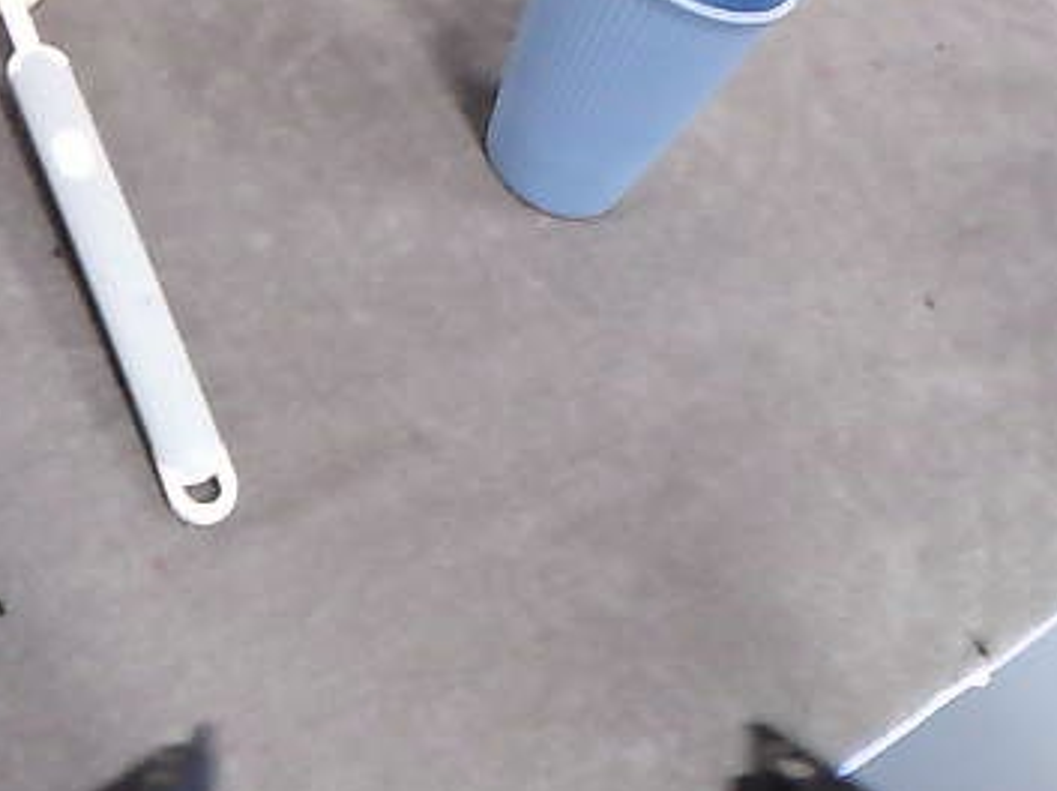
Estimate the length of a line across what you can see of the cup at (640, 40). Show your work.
Real size ≈ 7.2 cm
Edge pixels: (528, 3), (733, 71)
Size in the image = √((733 − 528)² + (71 − 3)²) = 216 px
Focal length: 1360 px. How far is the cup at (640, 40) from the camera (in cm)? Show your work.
Depth = focal length × real size ÷ size in the image = 1360 × 7.2 ÷ 216 = 45.3 cm
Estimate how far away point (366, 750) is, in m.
0.36
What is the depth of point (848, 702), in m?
0.44
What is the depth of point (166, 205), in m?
0.44
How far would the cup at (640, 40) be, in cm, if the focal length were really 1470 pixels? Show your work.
Depth = focal length × real size ÷ size in the image = 1470 × 7.2 ÷ 216 = 49.0 cm
